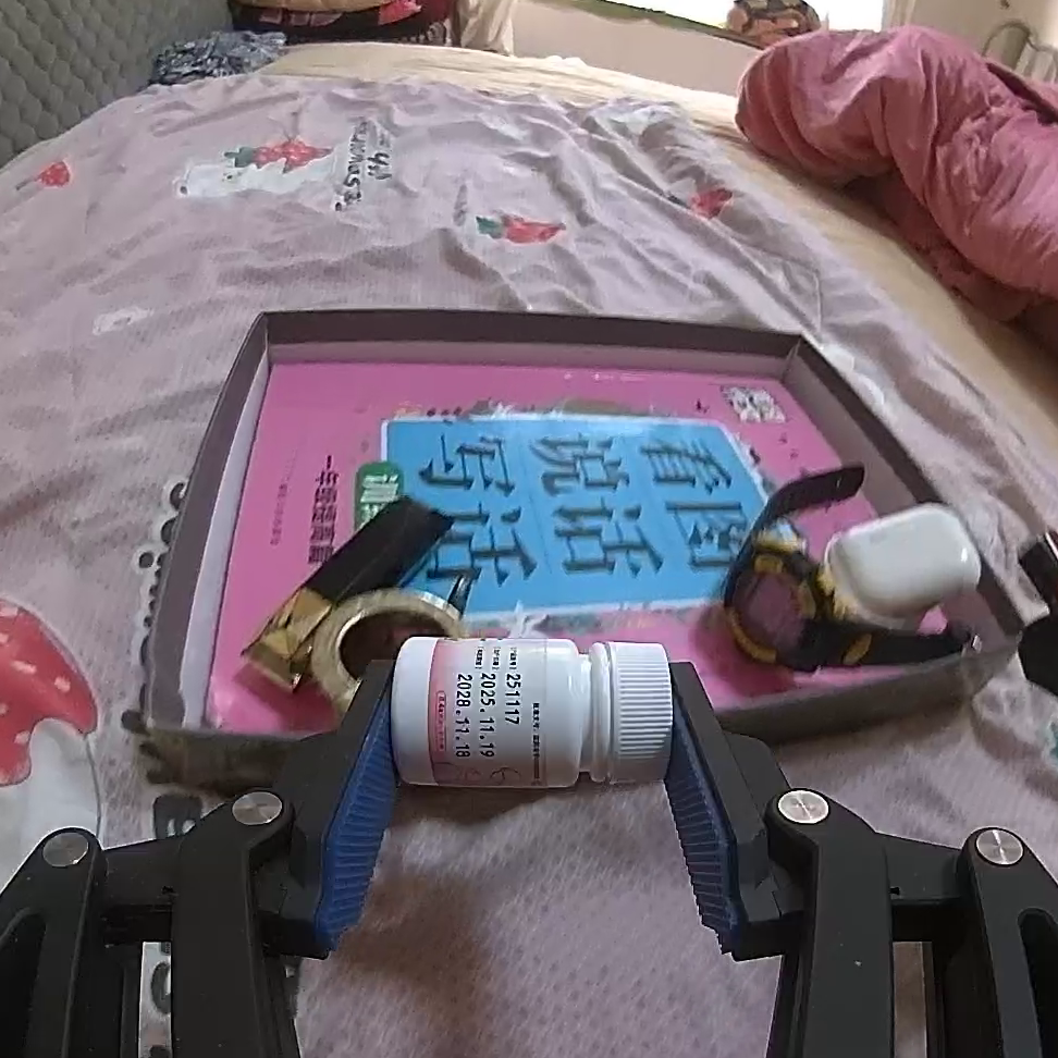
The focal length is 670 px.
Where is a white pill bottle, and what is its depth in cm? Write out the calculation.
Position in the image: (521, 713)
Edges: (391, 711), (672, 714)
Size in pixels = √((672 − 391)² + (714 − 711)²) = 281 px
True size ≈ 4.4 cm
Distance from the camera = focal length × true size ÷ size in pixels = 670 × 4.4 ÷ 281 = 10.5 cm
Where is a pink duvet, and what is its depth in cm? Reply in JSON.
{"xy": [1029, 203], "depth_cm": 52.5}
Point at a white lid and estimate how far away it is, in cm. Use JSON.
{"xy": [642, 699], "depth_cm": 10.2}
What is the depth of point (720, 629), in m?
0.232
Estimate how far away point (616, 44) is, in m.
2.361
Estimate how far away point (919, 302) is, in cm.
60.9
